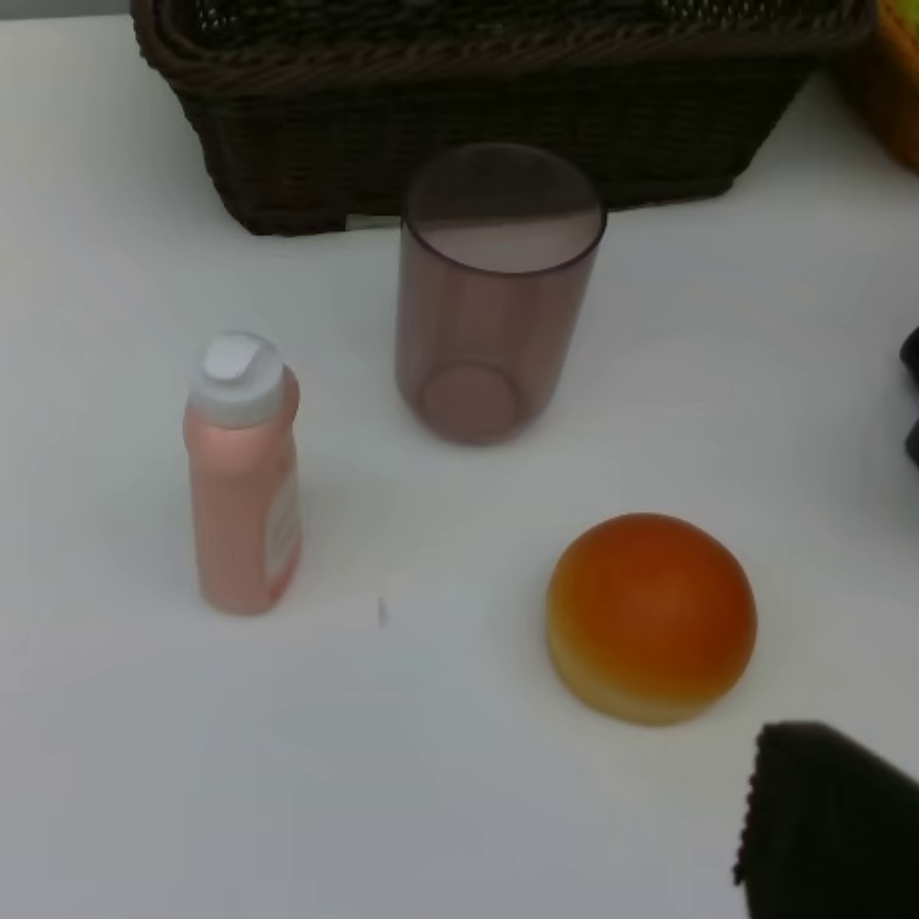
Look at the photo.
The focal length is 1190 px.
Operator: What does the fruit measure across? Round it.
Robot: The fruit is approximately 7 centimetres in width.
Operator: Ignore everything else; how wide is the cup? Round it.
Robot: The breadth of the cup is about 6 centimetres.
Operator: Set the gripper width for the pink bottle: how wide is it? Round it.
Robot: The estimated width of the pink bottle is 3 centimetres.
Operator: Which one is deeper in the image, the dark basket or the cup?
Robot: In this photo, of the cup and the dark basket, the more distant one is the dark basket.
